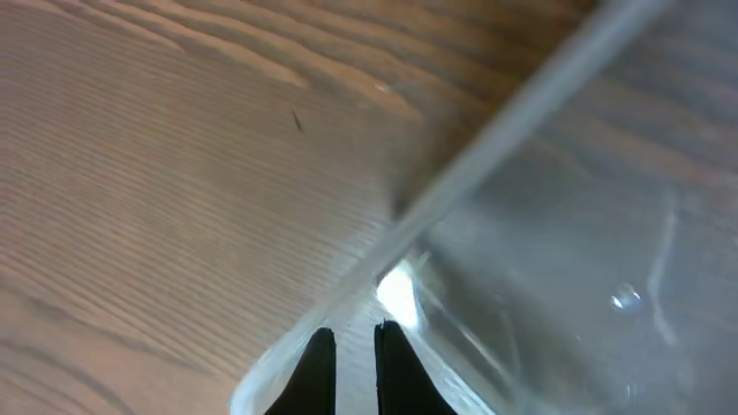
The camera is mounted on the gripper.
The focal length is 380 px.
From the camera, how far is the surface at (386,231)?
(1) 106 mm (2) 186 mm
(2)
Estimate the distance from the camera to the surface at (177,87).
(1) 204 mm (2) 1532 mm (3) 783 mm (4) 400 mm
(1)
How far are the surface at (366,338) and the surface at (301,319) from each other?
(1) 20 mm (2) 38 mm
(2)
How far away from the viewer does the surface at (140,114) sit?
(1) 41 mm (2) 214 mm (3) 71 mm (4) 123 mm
(2)
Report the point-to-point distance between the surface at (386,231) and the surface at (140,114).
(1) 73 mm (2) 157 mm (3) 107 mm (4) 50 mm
(2)
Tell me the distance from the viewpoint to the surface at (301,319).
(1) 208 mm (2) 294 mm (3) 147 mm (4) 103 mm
(1)
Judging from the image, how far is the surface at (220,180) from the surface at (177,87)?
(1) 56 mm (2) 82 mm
(1)
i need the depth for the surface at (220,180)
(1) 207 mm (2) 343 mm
(1)
